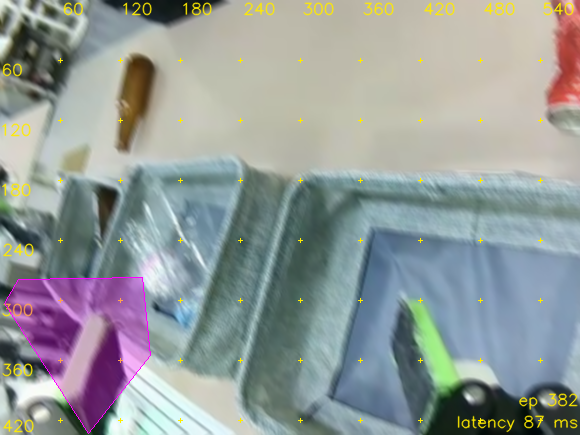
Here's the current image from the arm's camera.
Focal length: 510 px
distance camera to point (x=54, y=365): 88.4 in.
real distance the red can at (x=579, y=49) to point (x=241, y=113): 18.2 in.
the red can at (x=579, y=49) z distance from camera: 12.5 in.
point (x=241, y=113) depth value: 27.0 in.
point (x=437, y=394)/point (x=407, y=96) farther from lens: Point (x=407, y=96).
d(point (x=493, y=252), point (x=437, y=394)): 11.7 in.
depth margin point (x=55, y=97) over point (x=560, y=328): 174.9 in.
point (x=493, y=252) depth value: 14.8 in.
